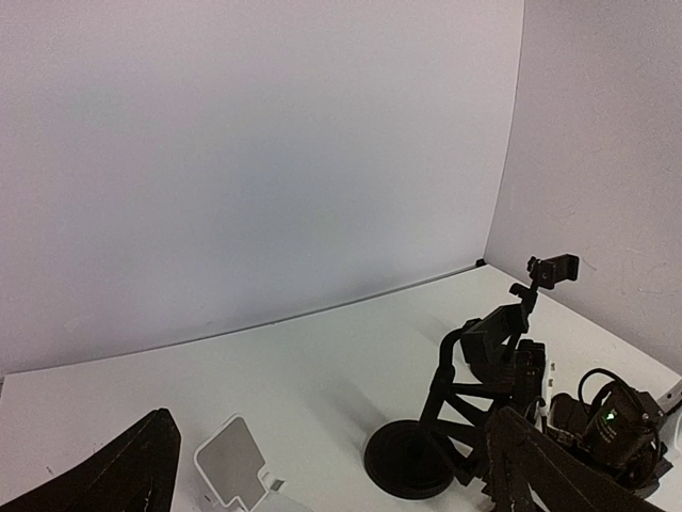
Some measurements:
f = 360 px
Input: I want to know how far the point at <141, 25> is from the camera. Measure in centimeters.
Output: About 35.8cm.
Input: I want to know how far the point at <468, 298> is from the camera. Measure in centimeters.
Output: About 75.8cm.
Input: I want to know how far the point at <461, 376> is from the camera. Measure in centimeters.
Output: About 47.6cm.
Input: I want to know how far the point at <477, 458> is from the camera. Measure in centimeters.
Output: About 27.0cm.
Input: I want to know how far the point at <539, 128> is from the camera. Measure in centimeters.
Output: About 77.5cm.
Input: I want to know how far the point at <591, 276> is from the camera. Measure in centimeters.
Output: About 71.0cm.
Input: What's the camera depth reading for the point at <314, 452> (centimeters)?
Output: About 38.3cm.
